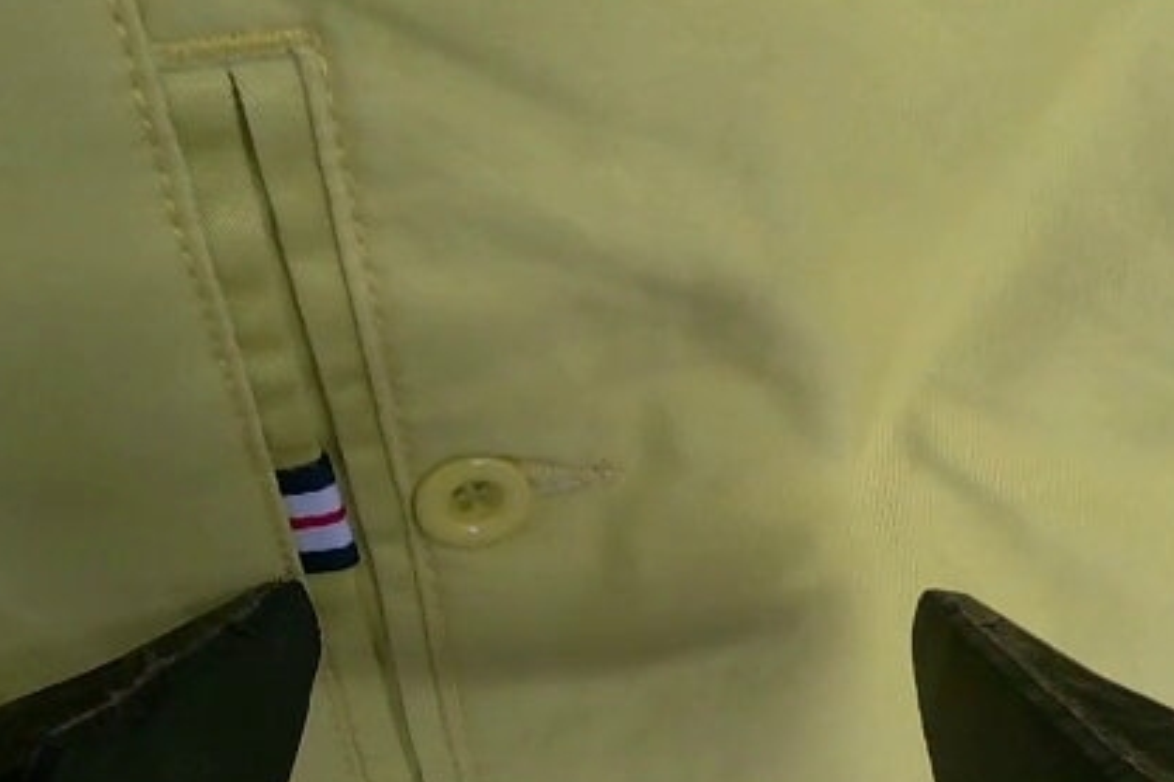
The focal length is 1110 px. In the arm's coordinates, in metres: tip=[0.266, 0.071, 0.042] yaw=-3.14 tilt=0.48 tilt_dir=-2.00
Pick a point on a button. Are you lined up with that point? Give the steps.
Button: pixel (468, 496)
Where the gripper would land: (594, 572)
Error right in the picture ≈ -0.017 m
Error up in the picture ≈ 0.015 m
Picture right, in the arm's axes = (cos(yaw), sin(yaw)) = (cos(-3.14), sin(-3.14)) = (-1.000, -0.002)
Picture up, in the arm's axes = (-sin(yaw), cos(yaw)) = (0.002, -1.000)
Move = error right * picture right + error up * picture up = -0.017 * (-1.000, -0.002) + 0.015 * (0.002, -1.000) = (0.017, -0.015) m
New position = tip + move = (0.266, 0.071) + (0.017, -0.015) = (0.283, 0.056) m
Distance to move = sqrt(0.017^2 + (-0.015)^2) = 0.023 m
Lined up (within 0.02 m)? 0.023 >= 0.02, so no
